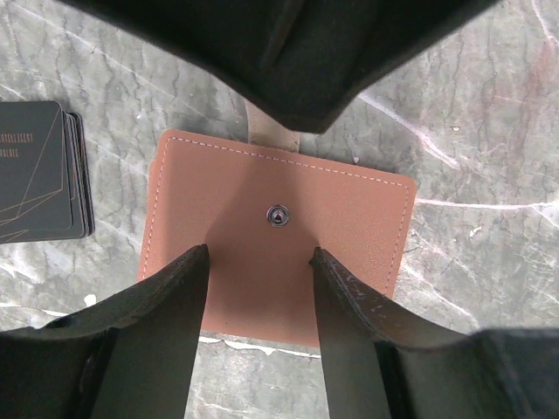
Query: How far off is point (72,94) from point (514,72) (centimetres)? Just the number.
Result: 18.7
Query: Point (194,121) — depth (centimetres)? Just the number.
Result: 16.1
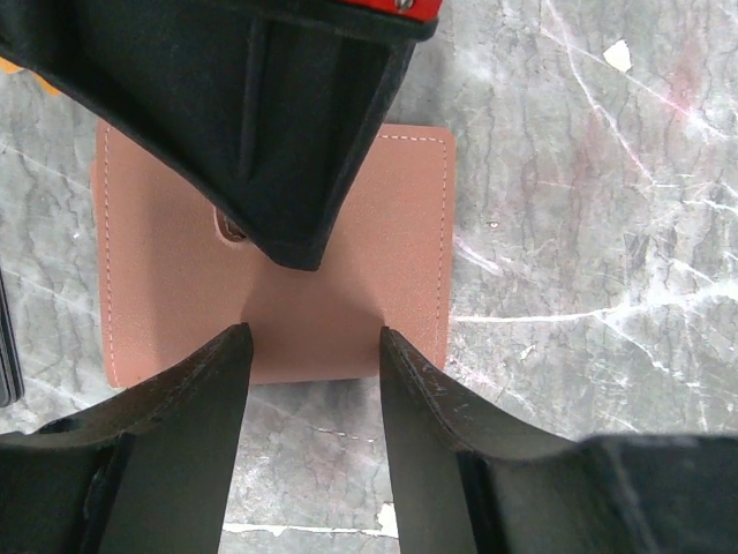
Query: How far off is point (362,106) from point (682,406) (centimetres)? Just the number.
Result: 16.9
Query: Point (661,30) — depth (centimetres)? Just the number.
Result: 17.2
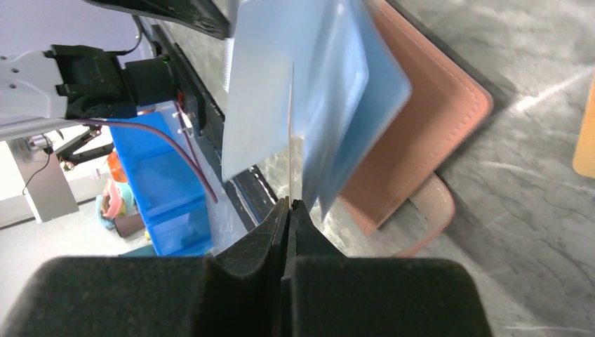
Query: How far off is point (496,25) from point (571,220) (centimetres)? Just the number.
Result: 6.5
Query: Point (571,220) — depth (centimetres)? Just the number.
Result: 9.4
